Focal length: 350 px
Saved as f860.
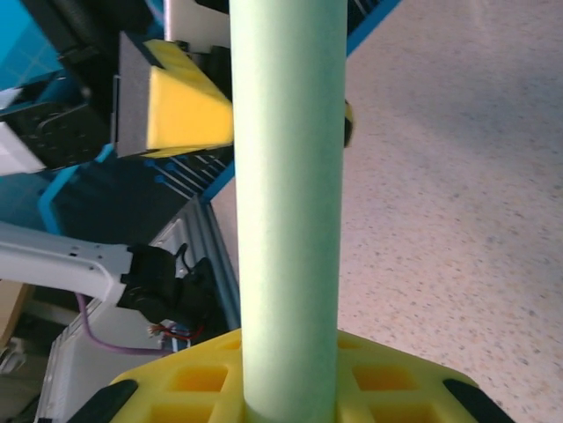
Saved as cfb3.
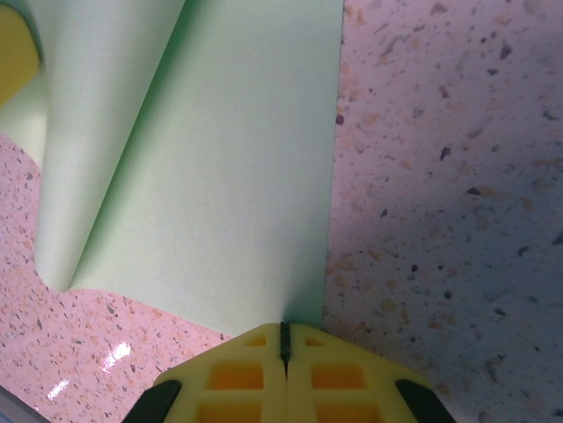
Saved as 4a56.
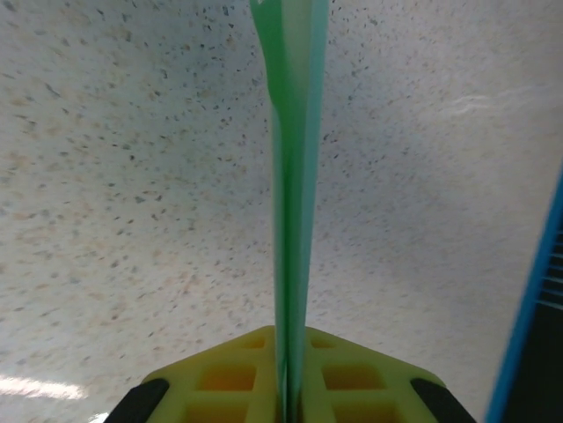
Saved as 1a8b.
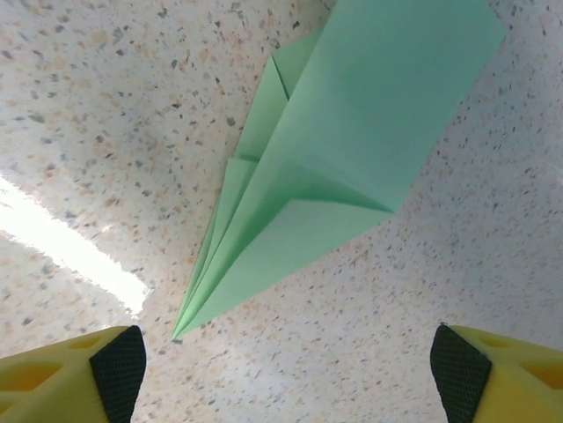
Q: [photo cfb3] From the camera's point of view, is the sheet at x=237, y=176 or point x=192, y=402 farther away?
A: The sheet at x=237, y=176, it's more distant.
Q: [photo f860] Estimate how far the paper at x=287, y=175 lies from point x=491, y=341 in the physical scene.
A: Roughly 30.8 cm in a straight line.
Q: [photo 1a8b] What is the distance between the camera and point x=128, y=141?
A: I'd estimate 13.6 cm.
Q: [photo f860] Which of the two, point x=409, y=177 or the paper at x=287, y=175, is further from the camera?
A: The more distant is point x=409, y=177.
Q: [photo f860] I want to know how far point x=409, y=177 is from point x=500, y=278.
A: It's about 16.1 cm.
